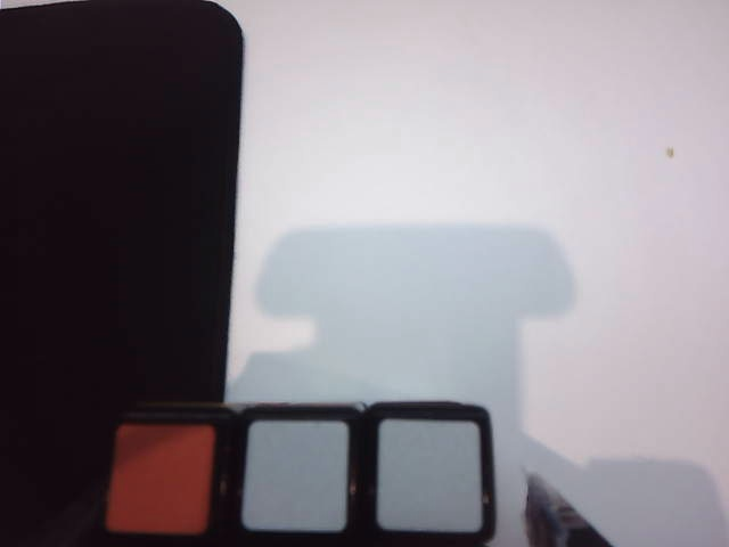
the cube at (302, 472) z-depth ... 78 mm
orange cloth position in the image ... no orange cloth visible
the spot at (682, 511) / the spot at (22, 529) distance ... 164 mm
